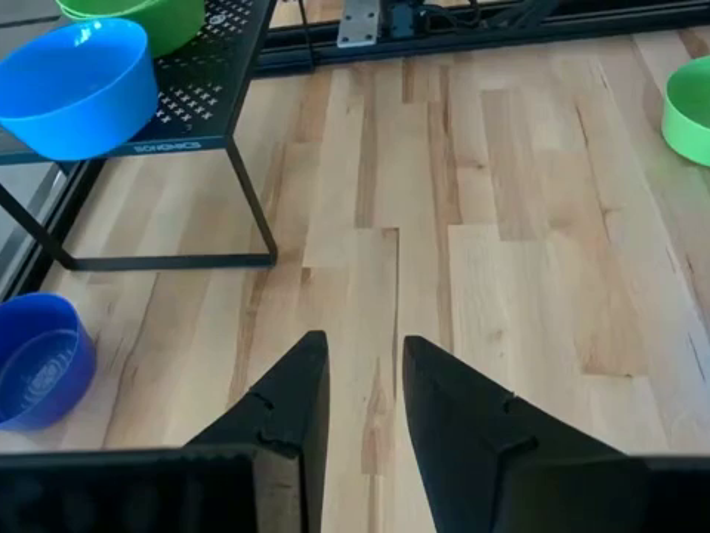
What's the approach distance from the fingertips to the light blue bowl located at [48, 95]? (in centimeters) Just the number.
28.9
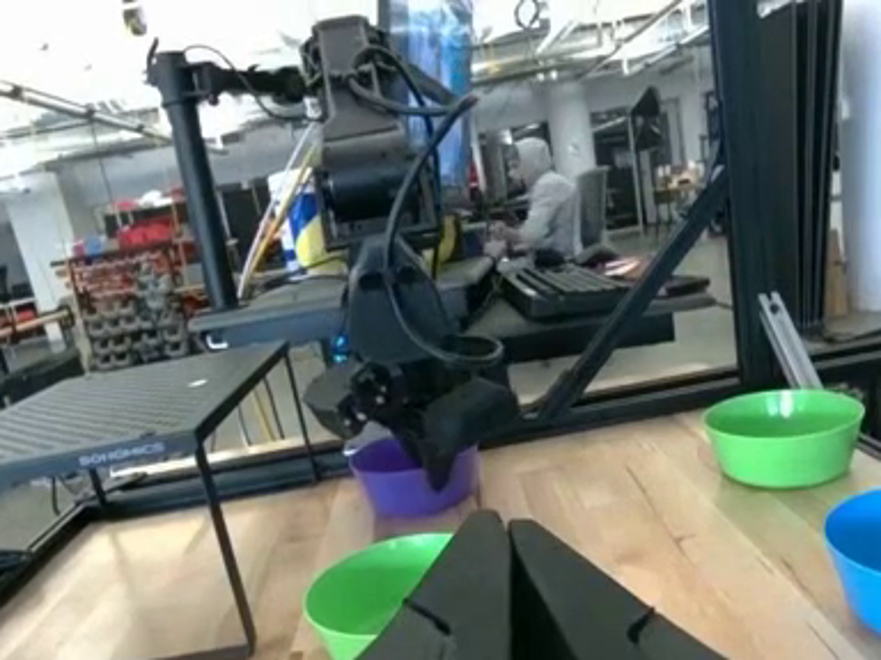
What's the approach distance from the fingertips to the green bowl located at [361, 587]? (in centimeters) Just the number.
30.6
